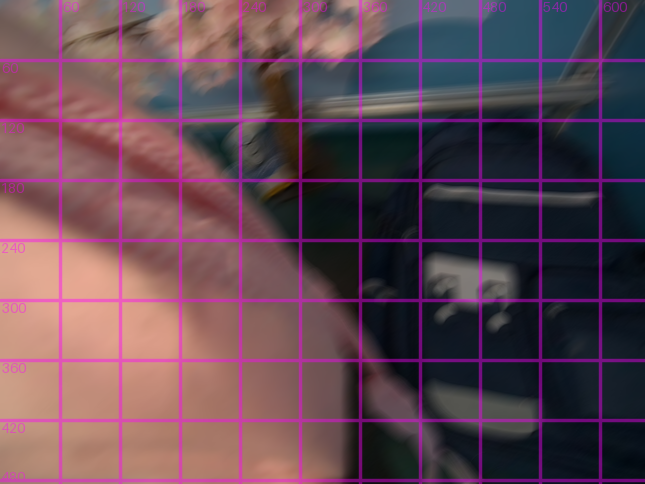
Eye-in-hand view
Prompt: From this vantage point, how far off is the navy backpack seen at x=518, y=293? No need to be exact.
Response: ~0.36 m

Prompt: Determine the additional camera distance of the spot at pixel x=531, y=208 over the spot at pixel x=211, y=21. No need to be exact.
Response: ~0.12 m

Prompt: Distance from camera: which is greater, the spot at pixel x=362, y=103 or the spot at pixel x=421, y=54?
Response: the spot at pixel x=362, y=103

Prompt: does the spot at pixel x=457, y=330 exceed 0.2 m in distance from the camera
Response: yes

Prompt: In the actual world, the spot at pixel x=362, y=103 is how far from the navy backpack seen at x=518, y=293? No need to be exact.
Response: ~0.44 m

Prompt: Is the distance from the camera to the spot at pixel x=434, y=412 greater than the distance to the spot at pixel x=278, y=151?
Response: no

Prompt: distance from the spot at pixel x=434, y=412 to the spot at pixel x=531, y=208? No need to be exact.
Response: ~0.30 m

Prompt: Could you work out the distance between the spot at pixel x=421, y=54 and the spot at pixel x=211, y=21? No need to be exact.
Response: ~0.38 m

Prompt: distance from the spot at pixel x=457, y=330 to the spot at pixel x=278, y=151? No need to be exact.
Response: ~0.49 m

